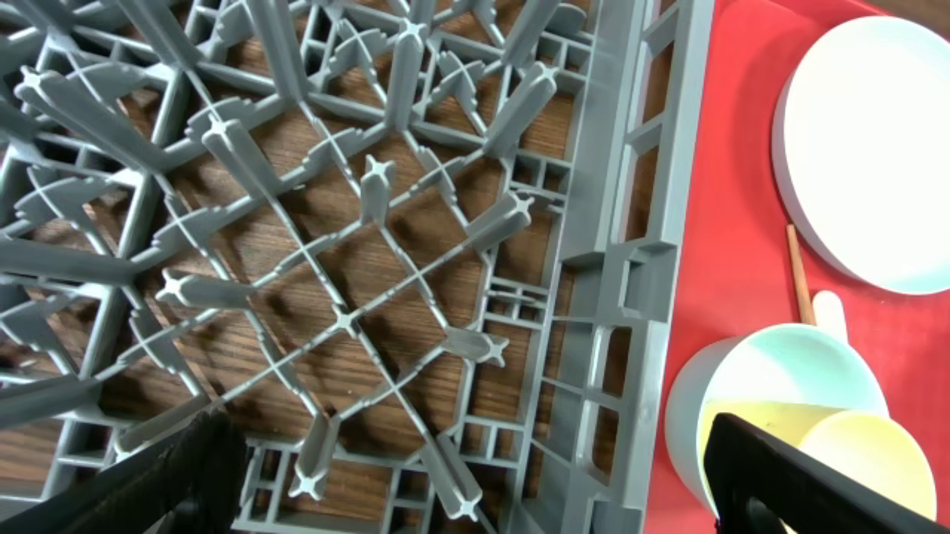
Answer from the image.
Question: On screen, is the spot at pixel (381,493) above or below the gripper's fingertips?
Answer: below

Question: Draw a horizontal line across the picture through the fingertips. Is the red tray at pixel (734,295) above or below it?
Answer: above

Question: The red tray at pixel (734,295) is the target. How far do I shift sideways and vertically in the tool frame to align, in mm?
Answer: right: 159 millimeters; down: 73 millimeters

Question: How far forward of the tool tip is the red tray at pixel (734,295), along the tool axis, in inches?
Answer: roughly 7.4 inches

